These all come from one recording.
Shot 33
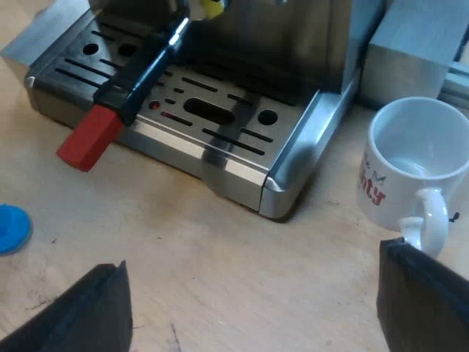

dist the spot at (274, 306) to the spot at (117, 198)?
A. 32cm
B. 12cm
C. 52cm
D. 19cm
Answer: D
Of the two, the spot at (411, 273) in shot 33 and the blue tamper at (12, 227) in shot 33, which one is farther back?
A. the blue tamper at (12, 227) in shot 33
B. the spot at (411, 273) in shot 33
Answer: A
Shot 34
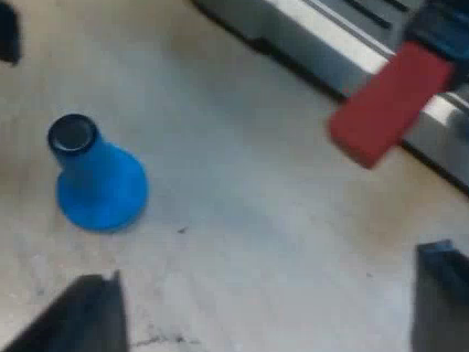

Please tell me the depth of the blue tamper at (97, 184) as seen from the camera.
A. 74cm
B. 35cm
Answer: B
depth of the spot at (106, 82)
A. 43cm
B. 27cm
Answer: A
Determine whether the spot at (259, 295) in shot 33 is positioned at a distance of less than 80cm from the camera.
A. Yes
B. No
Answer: A
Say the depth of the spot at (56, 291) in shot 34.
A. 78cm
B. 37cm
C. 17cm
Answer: B
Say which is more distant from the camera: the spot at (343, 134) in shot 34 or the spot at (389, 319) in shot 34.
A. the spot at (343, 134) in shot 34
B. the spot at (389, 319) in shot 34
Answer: B
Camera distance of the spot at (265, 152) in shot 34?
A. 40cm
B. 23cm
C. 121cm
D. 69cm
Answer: A
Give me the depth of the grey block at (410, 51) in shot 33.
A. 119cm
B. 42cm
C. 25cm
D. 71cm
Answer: B
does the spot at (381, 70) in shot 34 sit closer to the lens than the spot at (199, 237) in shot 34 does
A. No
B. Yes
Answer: B
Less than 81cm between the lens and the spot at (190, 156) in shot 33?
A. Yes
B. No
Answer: A
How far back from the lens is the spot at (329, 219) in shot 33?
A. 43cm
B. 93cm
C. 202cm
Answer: A
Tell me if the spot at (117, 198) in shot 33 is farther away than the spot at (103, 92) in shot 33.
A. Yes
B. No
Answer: A
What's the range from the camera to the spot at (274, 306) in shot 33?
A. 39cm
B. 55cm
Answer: A
